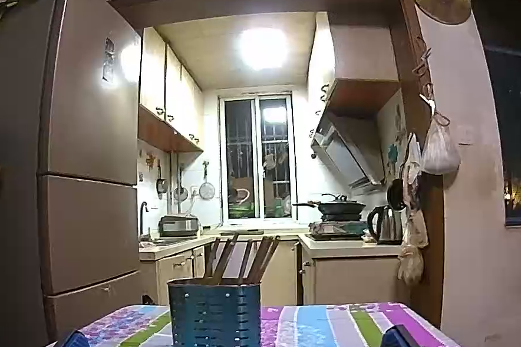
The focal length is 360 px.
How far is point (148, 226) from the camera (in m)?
3.08
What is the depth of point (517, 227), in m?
1.35
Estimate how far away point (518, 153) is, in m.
1.39
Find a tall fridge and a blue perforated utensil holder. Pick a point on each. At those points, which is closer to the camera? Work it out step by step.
Tall fridge: at (49, 89), depth: about 93.7 cm
Blue perforated utensil holder: at (216, 320), depth: about 54.9 cm
Compare the depths: 54.9 < 93.7
Closer: blue perforated utensil holder
